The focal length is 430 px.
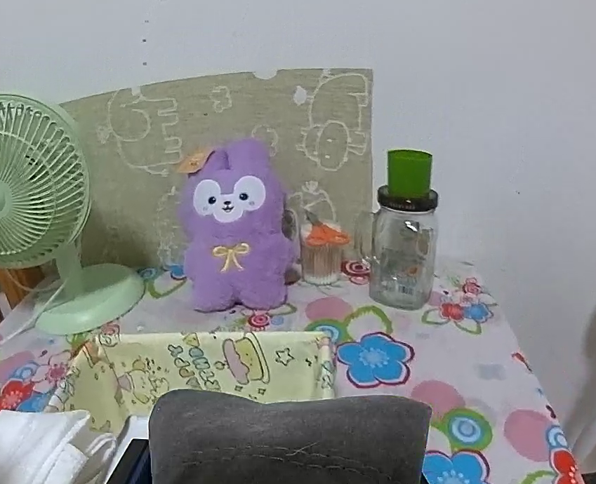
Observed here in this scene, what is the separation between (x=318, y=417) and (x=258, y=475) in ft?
0.06

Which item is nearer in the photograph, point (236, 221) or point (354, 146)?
point (236, 221)

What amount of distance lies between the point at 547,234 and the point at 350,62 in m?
0.40

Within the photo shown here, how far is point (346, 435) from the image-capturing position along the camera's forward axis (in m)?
0.08

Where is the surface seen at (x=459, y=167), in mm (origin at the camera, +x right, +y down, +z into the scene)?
(230, -115, 588)

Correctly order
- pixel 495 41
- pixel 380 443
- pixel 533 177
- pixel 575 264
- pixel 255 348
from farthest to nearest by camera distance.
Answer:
pixel 575 264
pixel 533 177
pixel 495 41
pixel 255 348
pixel 380 443

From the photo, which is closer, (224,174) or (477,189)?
(224,174)

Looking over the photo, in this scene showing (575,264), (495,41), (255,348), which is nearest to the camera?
(255,348)

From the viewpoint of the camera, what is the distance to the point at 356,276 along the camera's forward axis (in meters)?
0.60

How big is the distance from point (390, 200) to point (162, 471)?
428 mm

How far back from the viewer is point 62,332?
49.8 cm

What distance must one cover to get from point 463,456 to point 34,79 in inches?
28.68

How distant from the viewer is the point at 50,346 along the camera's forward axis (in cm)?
47.5

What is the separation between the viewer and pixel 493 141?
569mm

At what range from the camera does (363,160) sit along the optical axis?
1.946 feet

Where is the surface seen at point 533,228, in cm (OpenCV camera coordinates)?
(37.0, -3.9, 61.5)

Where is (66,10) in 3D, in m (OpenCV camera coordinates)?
(-0.318, -0.361, 0.501)

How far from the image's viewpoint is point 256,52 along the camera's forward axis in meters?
0.54

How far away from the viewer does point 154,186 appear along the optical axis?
2.023ft

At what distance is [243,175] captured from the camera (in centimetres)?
54.5

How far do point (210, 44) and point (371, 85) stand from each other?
0.22 m

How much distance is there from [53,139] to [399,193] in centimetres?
37.5

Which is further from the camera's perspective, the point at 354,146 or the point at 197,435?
the point at 354,146
